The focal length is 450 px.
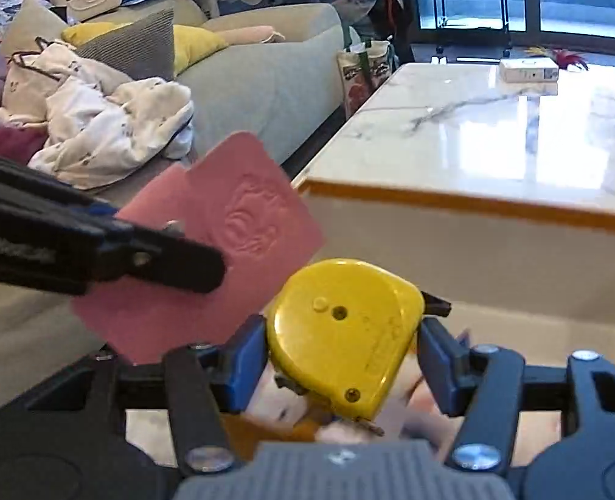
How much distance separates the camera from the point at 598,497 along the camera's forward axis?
0.131 feet

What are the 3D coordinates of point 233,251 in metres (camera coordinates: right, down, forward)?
(-0.030, 0.001, 0.185)

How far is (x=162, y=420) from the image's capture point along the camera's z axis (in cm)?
35.0

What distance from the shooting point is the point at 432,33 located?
2465 millimetres

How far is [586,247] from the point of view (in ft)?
0.957

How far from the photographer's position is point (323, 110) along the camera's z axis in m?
1.477

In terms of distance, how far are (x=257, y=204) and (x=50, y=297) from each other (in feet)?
2.259

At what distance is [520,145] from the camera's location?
1.968ft

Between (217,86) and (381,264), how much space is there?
3.049ft

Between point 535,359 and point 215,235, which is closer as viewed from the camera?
point 215,235

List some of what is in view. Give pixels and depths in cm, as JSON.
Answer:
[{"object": "notebook", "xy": [224, 229], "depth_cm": 18.2}, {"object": "grey sofa", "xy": [254, 83], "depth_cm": 120.7}, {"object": "yellow tape measure", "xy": [346, 333], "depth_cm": 14.1}]

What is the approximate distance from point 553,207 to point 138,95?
89.1cm

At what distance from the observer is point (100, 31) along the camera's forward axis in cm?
116.0

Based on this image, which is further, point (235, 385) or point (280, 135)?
point (280, 135)

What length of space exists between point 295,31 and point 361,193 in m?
1.361

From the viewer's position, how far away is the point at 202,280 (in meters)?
0.165

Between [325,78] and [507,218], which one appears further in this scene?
[325,78]

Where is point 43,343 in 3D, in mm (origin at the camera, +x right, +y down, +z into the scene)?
(-472, 173, 704)
